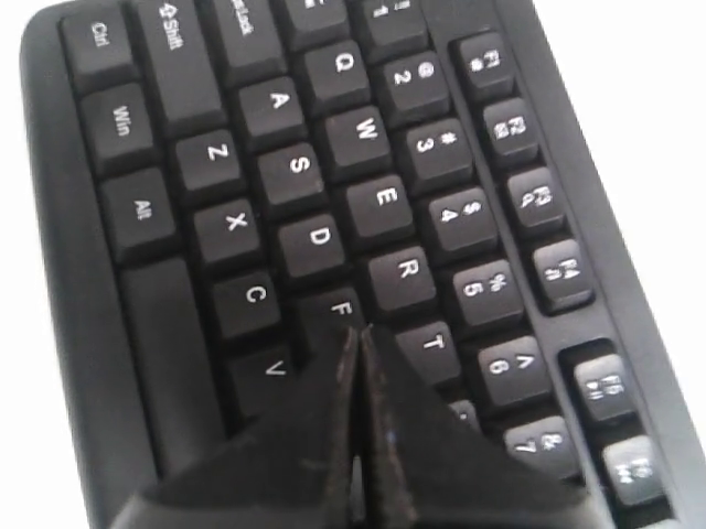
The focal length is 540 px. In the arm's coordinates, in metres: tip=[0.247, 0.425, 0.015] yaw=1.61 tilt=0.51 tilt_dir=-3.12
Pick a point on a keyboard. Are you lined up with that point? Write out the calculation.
Keyboard: pixel (266, 175)
Going straight down, the gripper lands at: (357, 390)
Offset right in the picture ≈ -0.024 m
Offset up in the picture ≈ 0.052 m
Picture right, in the arm's axes = (cos(yaw), sin(yaw)) = (cos(1.61), sin(1.61)) = (-0.039, 0.999)
Picture up, in the arm's axes = (-sin(yaw), cos(yaw)) = (-0.999, -0.039)
Move = offset right · picture right + offset up · picture up = -0.024 · (-0.039, 0.999) + 0.052 · (-0.999, -0.039) = (-0.051, -0.026) m
Target = tip + move = (0.247, 0.425) + (-0.051, -0.026) = (0.196, 0.399) m
Distance to move = √((-0.051)² + (-0.026)²) = 0.057 m
Lined up (within 0.02 m)? 0.057 ≥ 0.02, so no
